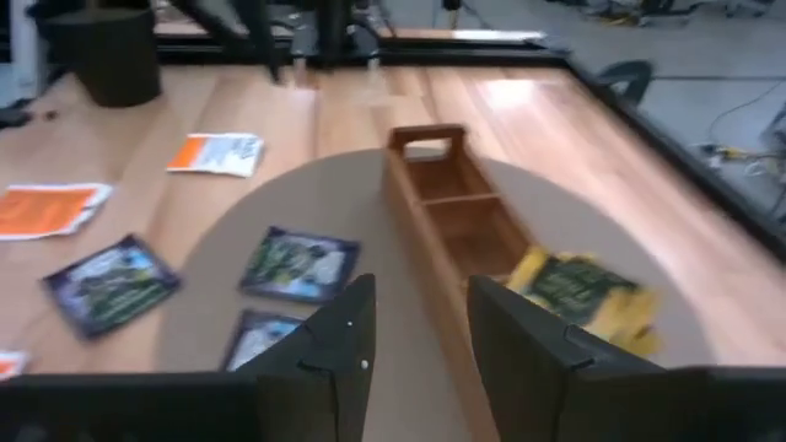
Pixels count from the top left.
The axial distance from the jaws to the tray @ (455,201) is 18.3 cm.
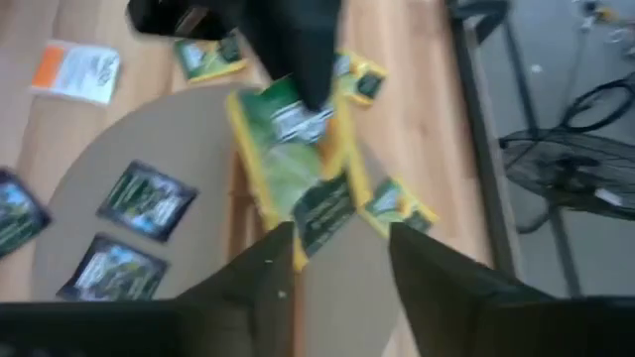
The axial distance from the jaws to the held packet @ (293,169) is 2.6 cm.
